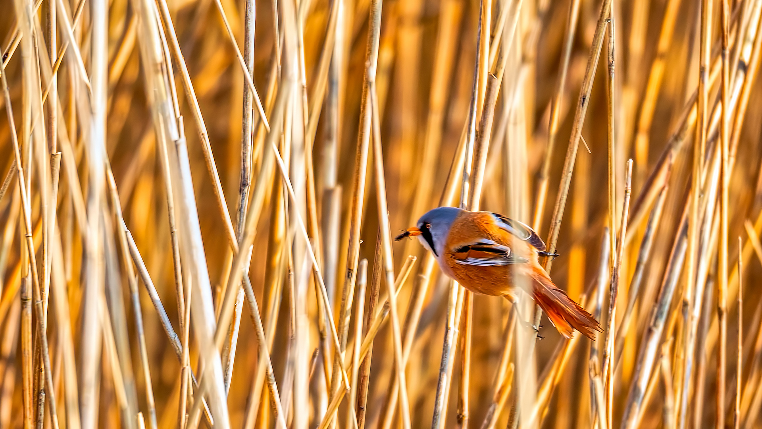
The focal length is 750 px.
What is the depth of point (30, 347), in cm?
42.3
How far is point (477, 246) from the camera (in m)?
0.444
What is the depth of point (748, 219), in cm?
57.7
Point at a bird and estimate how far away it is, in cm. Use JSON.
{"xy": [498, 262], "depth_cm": 42.9}
